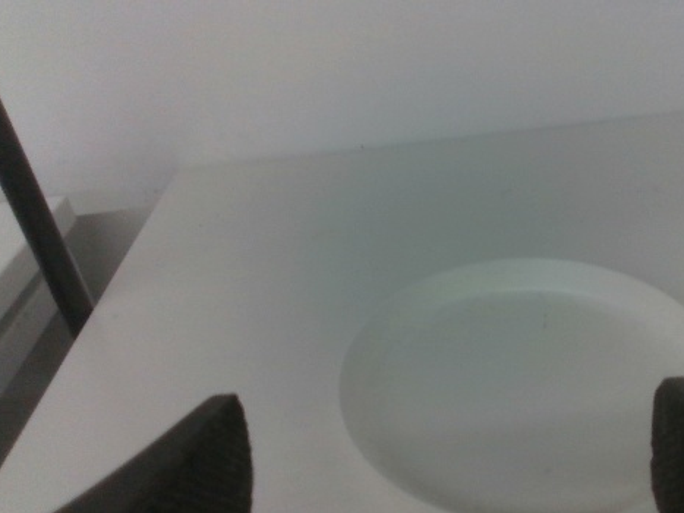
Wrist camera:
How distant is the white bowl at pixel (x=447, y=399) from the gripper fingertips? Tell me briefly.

Straight-line range from the fingertips to the white bowl at pixel (x=447, y=399): 8.7 inches.

